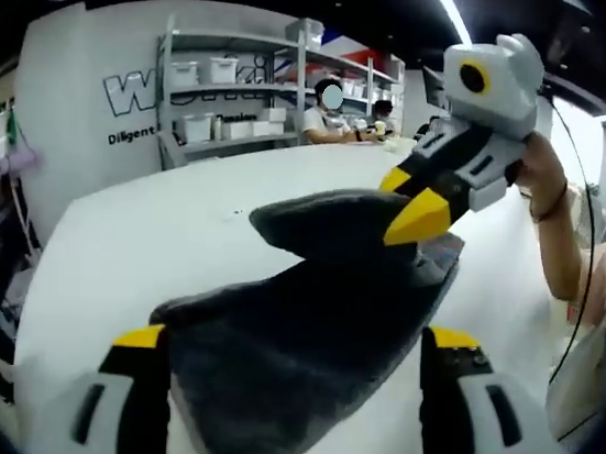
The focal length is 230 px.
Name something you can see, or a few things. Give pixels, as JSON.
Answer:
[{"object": "shelf rack", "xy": [234, 92]}]

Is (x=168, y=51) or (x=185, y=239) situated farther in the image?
(x=168, y=51)

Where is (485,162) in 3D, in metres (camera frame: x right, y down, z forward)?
(0.128, -0.045, 0.119)

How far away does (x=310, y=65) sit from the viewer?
2976mm

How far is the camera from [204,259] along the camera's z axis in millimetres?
311

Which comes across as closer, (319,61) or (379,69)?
(319,61)

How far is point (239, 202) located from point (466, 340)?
1.595 feet

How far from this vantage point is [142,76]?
1532 mm

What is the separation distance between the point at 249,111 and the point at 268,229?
9.575ft

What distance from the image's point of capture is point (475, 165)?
122mm

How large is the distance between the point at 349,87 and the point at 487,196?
356.8 centimetres

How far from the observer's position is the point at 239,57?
7.227 feet

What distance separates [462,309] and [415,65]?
6320mm

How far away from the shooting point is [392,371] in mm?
165

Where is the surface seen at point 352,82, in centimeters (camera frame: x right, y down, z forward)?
(75.0, -218.6, 295.9)

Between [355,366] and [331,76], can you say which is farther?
[331,76]

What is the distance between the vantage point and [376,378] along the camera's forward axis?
0.492ft

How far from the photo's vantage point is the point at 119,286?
241 mm
